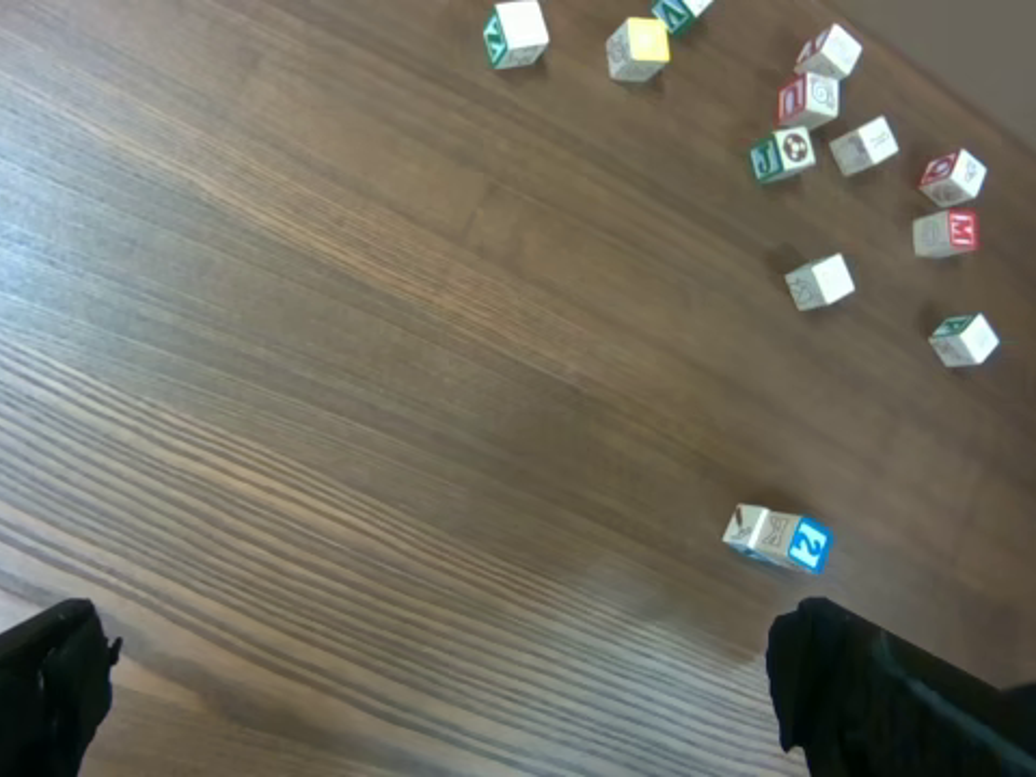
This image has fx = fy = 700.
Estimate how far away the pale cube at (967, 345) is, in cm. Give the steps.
Physical size: about 4.3 cm
Edges: (949, 318), (980, 364)
Size in the image = sqrt((980 - 949)^2 + (364 - 318)^2) = 55 px
Depth = focal length * physical size / size in the image = 700 * 4.3 / 55 = 54.7 cm
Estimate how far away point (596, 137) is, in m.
0.50
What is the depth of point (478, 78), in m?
0.47
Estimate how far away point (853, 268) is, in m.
0.55
